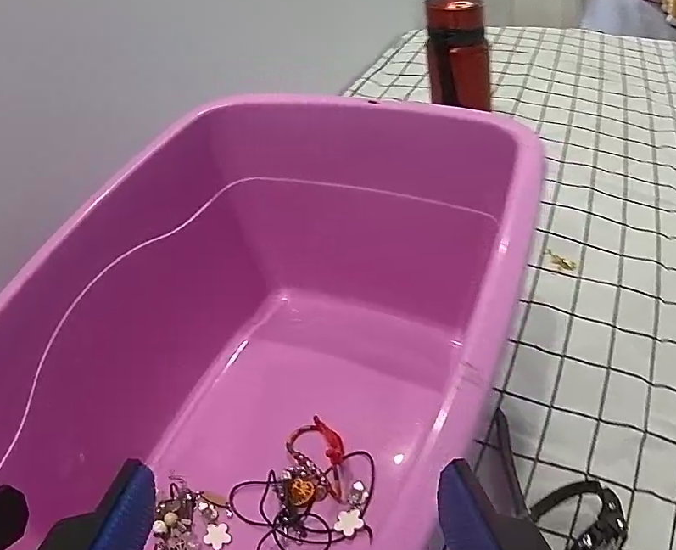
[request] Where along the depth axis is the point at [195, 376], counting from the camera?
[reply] 40.1 centimeters.
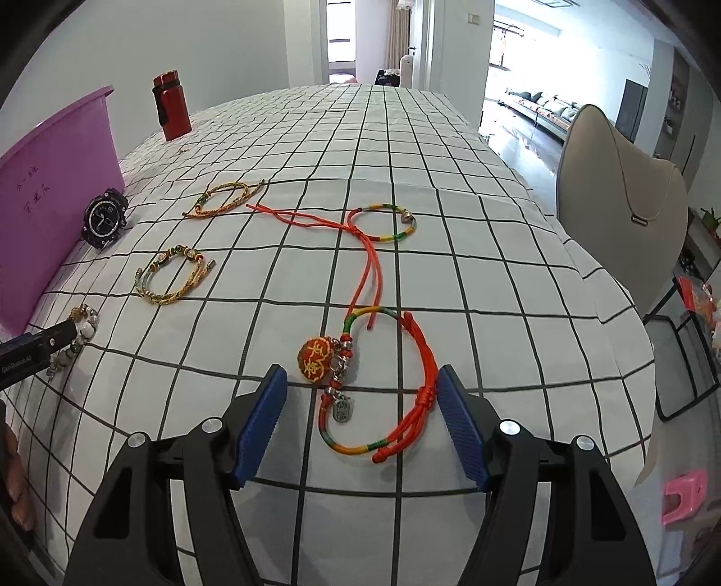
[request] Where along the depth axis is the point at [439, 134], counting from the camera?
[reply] 35.4 centimeters.
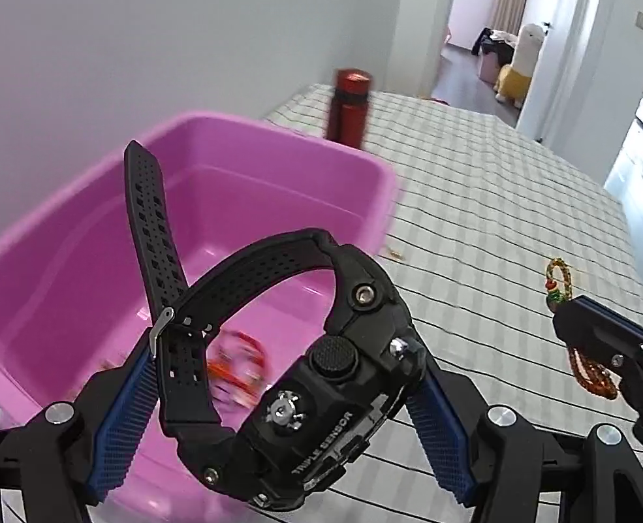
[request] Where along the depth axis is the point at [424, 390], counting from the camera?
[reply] 9.0 centimeters.
